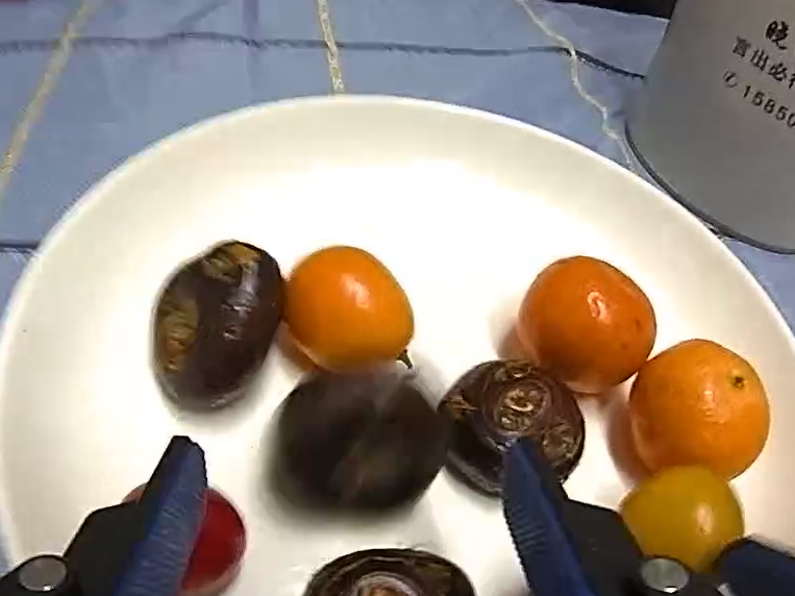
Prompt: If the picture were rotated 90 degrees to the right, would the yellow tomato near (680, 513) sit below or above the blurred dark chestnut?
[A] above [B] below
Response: [B]

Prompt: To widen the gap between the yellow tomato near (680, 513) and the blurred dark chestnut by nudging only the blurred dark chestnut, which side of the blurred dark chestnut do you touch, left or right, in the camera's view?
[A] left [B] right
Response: [B]

